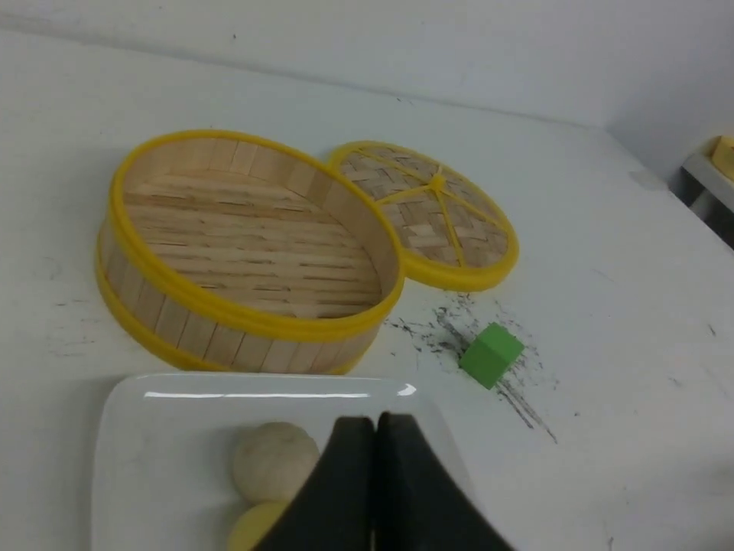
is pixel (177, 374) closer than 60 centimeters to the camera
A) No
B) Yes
B
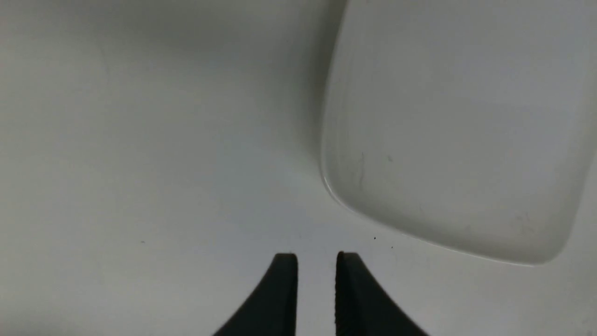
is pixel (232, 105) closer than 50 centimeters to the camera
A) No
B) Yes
B
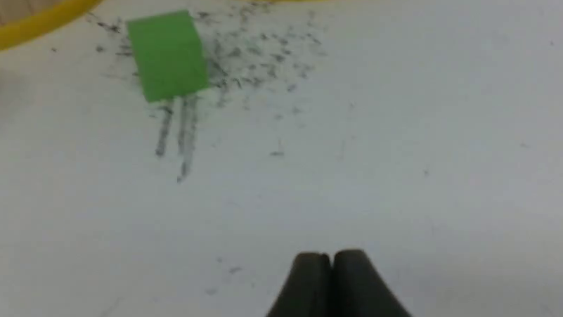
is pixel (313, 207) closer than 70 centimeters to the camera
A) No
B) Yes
B
